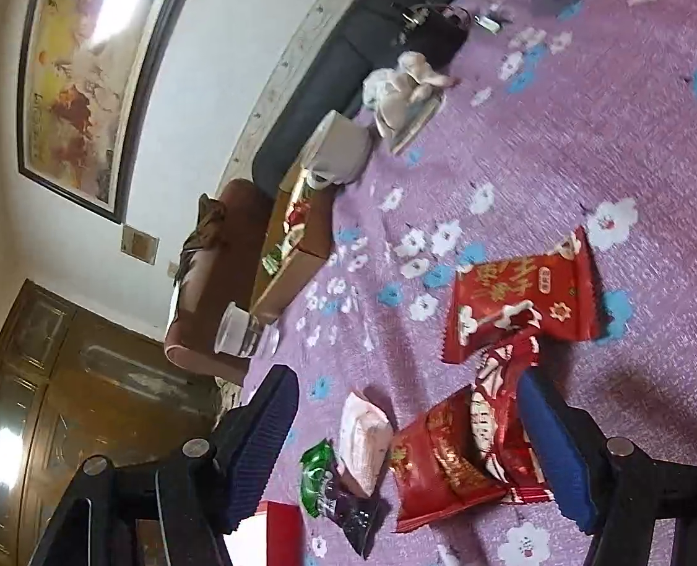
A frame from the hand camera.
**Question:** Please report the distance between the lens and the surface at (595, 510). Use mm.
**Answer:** 52 mm or so.

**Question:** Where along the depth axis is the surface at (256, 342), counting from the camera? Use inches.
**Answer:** That's 20.3 in.

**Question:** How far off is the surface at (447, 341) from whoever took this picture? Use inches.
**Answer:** Its depth is about 6.9 in.

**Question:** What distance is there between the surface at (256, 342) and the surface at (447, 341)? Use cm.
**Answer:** Looks like 38.6 cm.

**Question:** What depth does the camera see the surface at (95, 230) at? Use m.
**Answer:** It's roughly 2.334 m from the lens.

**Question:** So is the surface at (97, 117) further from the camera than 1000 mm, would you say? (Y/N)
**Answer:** Y

